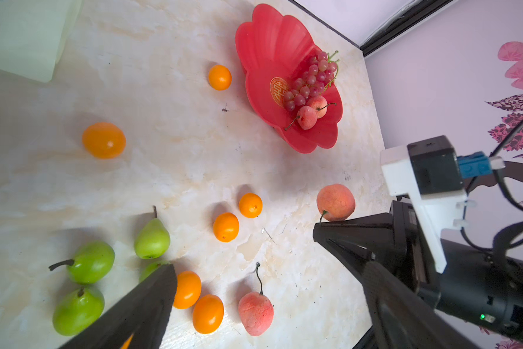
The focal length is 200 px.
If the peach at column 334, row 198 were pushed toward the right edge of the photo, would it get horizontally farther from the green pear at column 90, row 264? yes
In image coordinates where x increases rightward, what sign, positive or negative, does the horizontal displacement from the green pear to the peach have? positive
